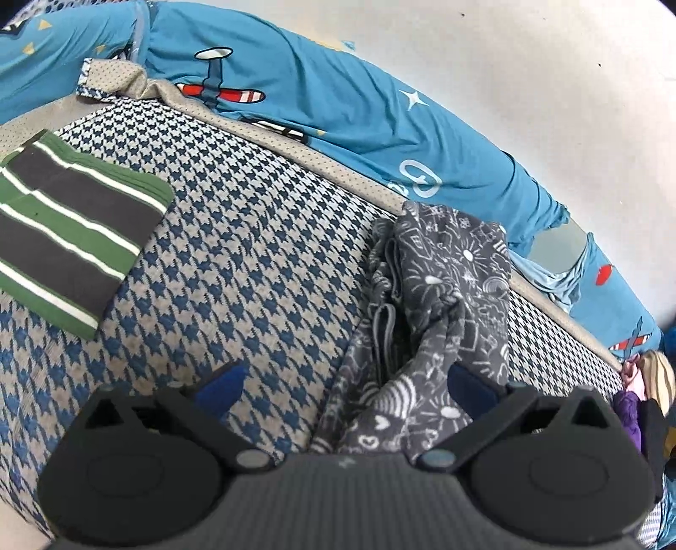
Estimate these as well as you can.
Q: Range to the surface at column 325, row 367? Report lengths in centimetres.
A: It's 26.7 centimetres away.
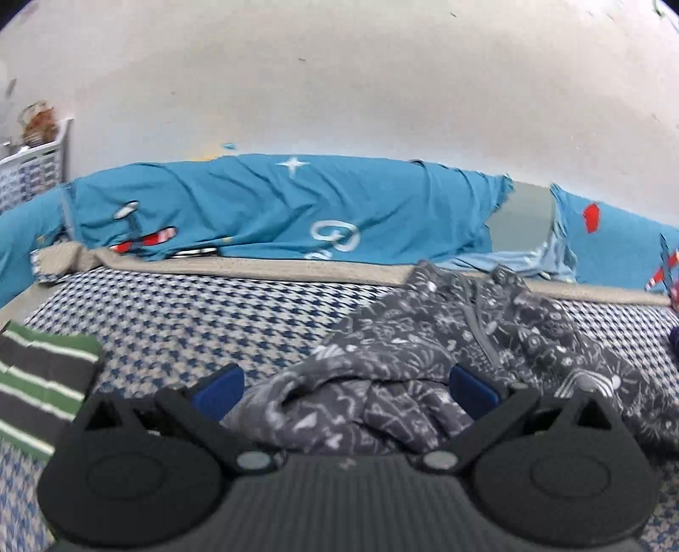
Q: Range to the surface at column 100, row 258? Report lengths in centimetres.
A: It's 47.3 centimetres away.
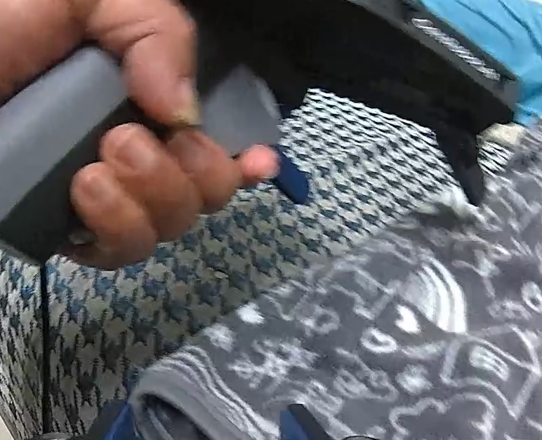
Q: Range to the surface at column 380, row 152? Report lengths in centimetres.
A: It's 50.4 centimetres away.
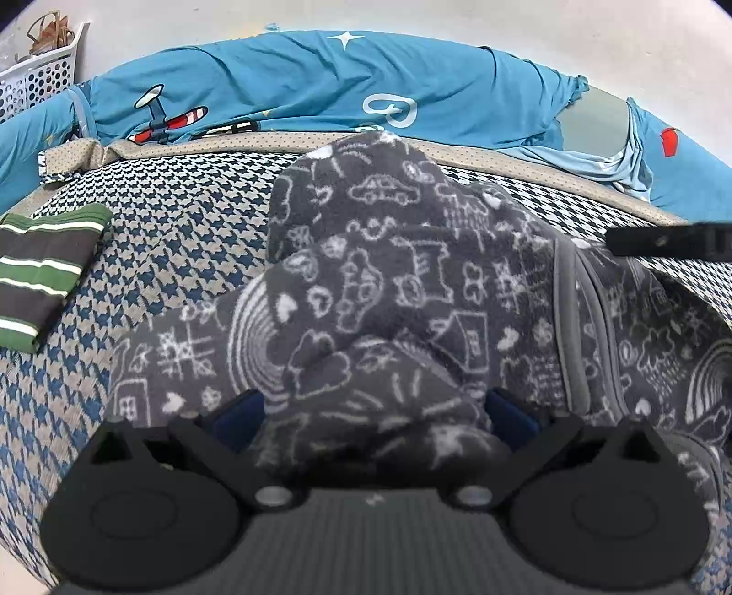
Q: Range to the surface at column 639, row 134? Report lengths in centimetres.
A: It's 35.1 centimetres away.
